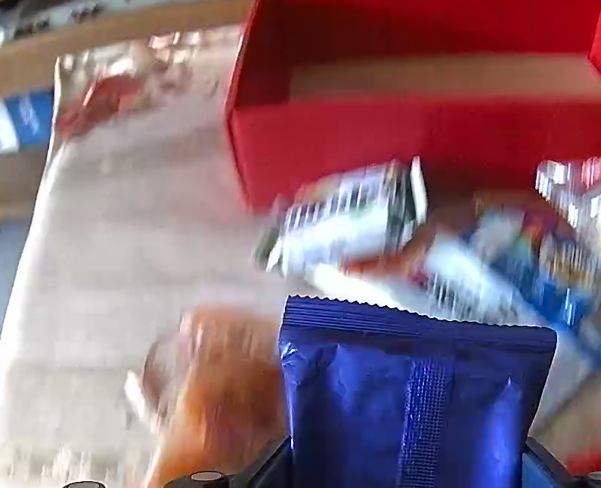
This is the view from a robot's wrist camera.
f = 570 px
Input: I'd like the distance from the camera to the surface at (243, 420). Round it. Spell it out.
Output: twenty-one centimetres
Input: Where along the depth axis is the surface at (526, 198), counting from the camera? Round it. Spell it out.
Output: thirty centimetres
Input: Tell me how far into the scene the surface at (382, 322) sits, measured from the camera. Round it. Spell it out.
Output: fourteen centimetres
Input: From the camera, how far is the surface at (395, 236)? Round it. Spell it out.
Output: twenty-six centimetres
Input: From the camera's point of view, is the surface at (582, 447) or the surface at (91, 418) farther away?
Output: the surface at (91, 418)
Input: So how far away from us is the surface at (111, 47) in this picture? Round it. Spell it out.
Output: forty-eight centimetres
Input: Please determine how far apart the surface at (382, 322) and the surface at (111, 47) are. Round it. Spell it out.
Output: forty-five centimetres
